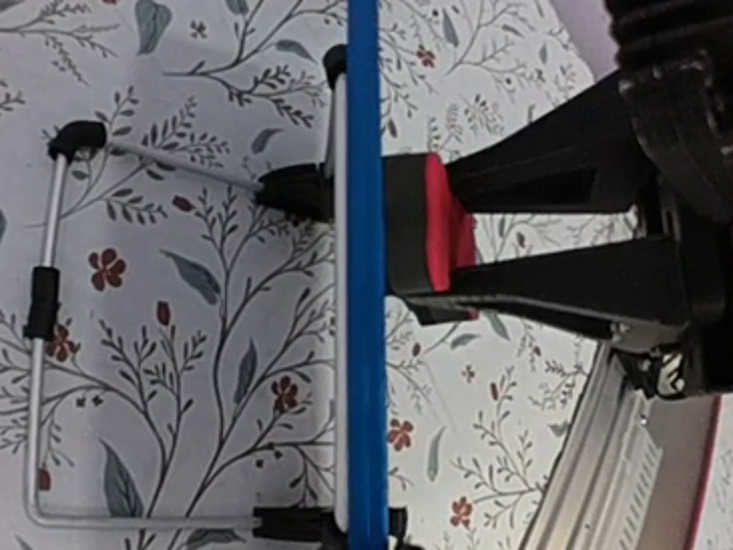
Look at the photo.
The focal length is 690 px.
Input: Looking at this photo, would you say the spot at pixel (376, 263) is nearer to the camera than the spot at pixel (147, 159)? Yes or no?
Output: Yes.
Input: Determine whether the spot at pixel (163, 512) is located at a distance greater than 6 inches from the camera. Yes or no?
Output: Yes.
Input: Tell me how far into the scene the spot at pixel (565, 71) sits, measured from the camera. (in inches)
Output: About 23.9 inches from the camera.
